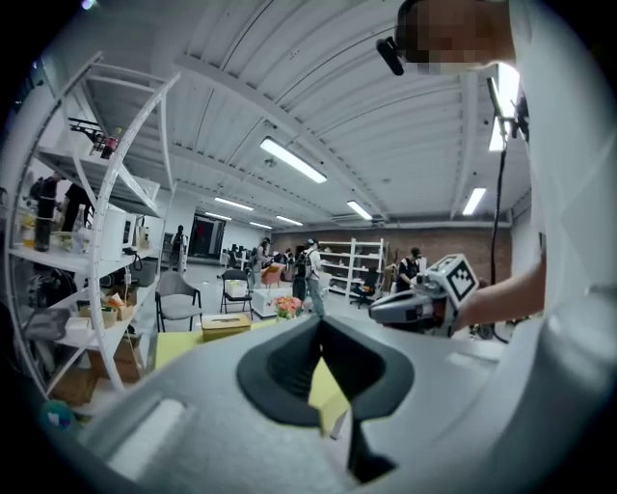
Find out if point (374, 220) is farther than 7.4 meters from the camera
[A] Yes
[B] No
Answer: [B]
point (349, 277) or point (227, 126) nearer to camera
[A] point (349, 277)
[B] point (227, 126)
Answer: [B]
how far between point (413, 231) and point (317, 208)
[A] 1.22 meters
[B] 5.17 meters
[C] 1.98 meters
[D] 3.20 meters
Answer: [D]
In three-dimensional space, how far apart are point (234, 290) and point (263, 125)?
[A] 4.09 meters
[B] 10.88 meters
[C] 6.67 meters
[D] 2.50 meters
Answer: [D]
